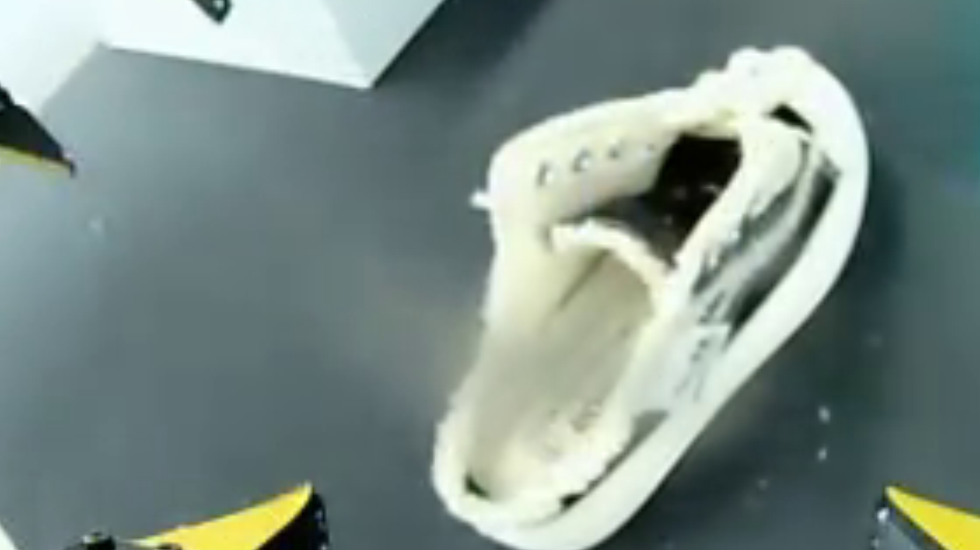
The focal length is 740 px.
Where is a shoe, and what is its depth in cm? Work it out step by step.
Pixel: (645, 253)
Edge pixels: (493, 163), (743, 383)
Size in the image = sqrt((743 - 493)**2 + (383 - 163)**2) = 333 px
Physical size ~ 12.8 cm
Distance from the camera = focal length * physical size / size in the image = 740 * 12.8 / 333 = 28.4 cm
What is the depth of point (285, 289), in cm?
38.5
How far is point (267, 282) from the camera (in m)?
0.390
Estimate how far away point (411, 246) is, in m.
0.386
